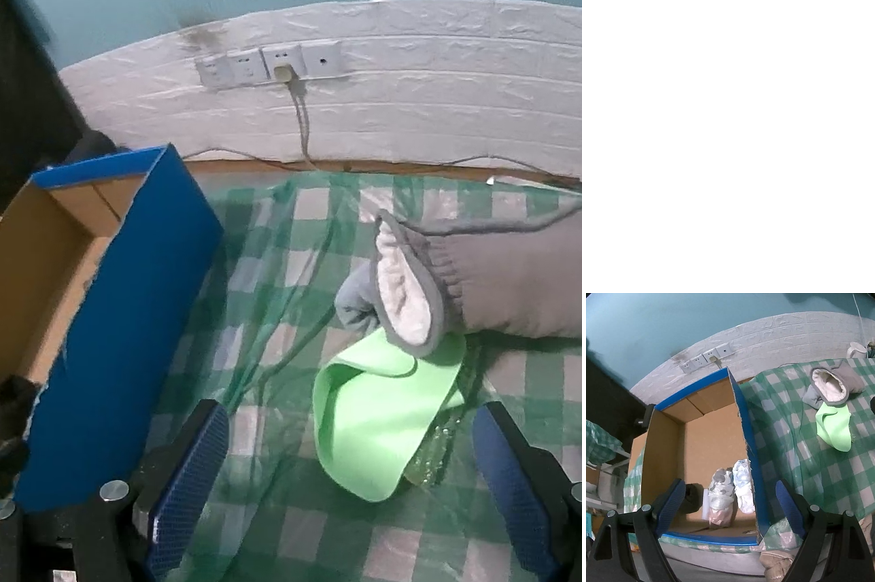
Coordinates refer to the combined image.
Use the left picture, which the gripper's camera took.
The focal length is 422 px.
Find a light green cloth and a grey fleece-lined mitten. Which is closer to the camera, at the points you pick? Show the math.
Light green cloth: pixel (381, 418), depth ~ 25.6 cm
Grey fleece-lined mitten: pixel (504, 283), depth ~ 23.1 cm
Compare the depths: 23.1 < 25.6
Closer to the camera: grey fleece-lined mitten
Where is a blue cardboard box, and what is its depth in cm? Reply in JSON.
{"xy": [123, 296], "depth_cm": 25.9}
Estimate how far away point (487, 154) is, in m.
0.816
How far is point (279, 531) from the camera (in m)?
0.237
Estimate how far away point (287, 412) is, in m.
0.279
